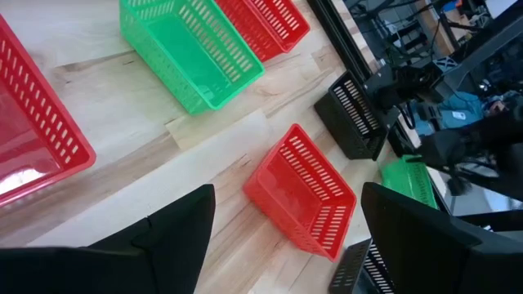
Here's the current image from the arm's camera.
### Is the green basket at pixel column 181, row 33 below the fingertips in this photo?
No.

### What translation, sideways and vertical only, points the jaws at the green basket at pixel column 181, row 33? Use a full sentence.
In its own frame, the gripper should go toward the green basket at pixel column 181, row 33 by 124 millimeters to the left and 82 millimeters up.

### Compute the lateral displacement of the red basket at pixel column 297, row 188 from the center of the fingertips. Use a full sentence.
Seen from the wrist camera, the red basket at pixel column 297, row 188 is offset from the fingertips by 38 millimeters to the right.

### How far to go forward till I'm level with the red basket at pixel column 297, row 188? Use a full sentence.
Only counting the approach direction, the red basket at pixel column 297, row 188 is forward of the fingertip plane by 260 millimeters.

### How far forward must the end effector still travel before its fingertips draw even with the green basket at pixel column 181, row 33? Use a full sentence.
The axial distance from the jaws to the green basket at pixel column 181, row 33 is 291 millimeters.

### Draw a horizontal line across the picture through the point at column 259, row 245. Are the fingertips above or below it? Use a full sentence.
In the picture, the fingertips are above the point at column 259, row 245.

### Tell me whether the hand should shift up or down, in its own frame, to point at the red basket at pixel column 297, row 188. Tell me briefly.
Shift down.

